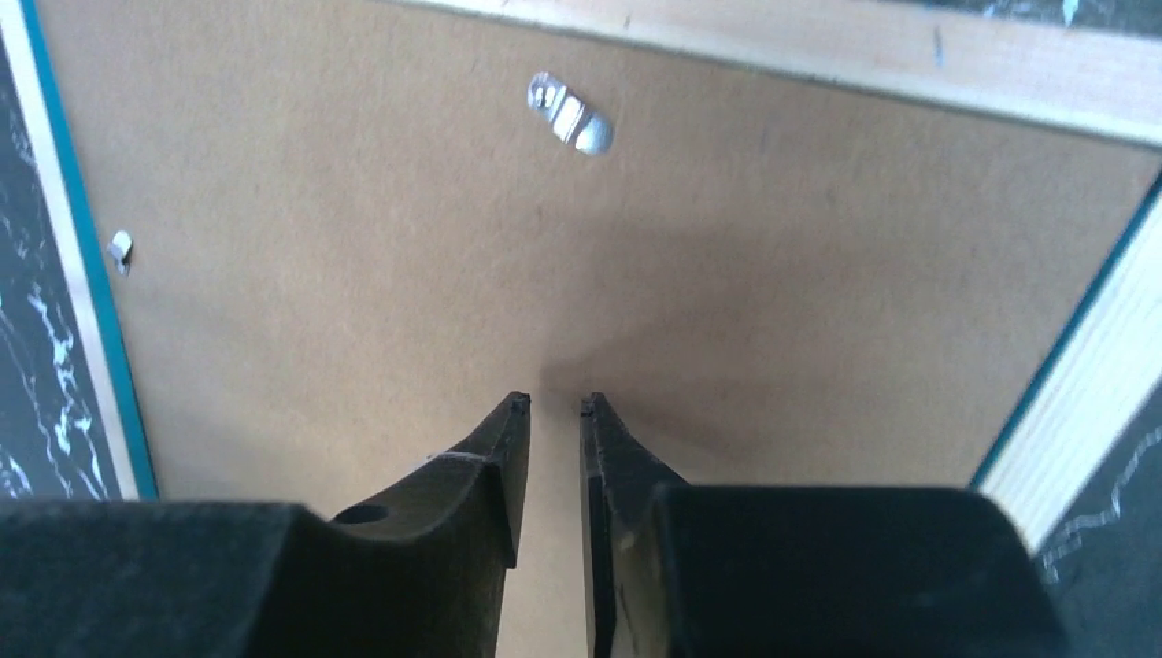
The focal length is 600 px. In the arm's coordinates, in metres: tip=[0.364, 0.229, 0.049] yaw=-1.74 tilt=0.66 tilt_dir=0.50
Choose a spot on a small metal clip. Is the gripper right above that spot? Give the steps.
Small metal clip: at (583, 129)
Going straight down, the gripper lands at: (575, 382)
Error right in the image ≈ 0.001 m
Error up in the image ≈ 0.065 m
Image right, in the arm's axes = (cos(yaw), sin(yaw)) = (cos(-1.74), sin(-1.74)) = (-0.168, -0.986)
Image up, in the arm's axes = (-sin(yaw), cos(yaw)) = (0.986, -0.168)
Move = error right * image right + error up * image up = 0.001 * (-0.168, -0.986) + 0.065 * (0.986, -0.168) = (0.064, -0.012) m
Target = tip + move = (0.364, 0.229) + (0.064, -0.012) = (0.428, 0.217) m
Length of the move = sqrt(0.064^2 + (-0.012)^2) = 0.065 m
Lined up (within 0.02 m)? 0.065 >= 0.02, so no
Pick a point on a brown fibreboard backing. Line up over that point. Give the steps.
Brown fibreboard backing: at (800, 273)
Going straight down, the gripper lands at: (575, 382)
Error right in the image ≈ 0.054 m
Error up in the image ≈ 0.036 m
Image right, in the arm's axes = (cos(yaw), sin(yaw)) = (cos(-1.74), sin(-1.74)) = (-0.168, -0.986)
Image up, in the arm's axes = (-sin(yaw), cos(yaw)) = (0.986, -0.168)
Move = error right * image right + error up * image up = 0.054 * (-0.168, -0.986) + 0.036 * (0.986, -0.168) = (0.026, -0.059) m
Target = tip + move = (0.364, 0.229) + (0.026, -0.059) = (0.390, 0.170) m
Length of the move = sqrt(0.026^2 + (-0.059)^2) = 0.064 m
Lined up before the move (within 0.02 m)? 0.064 >= 0.02, so no
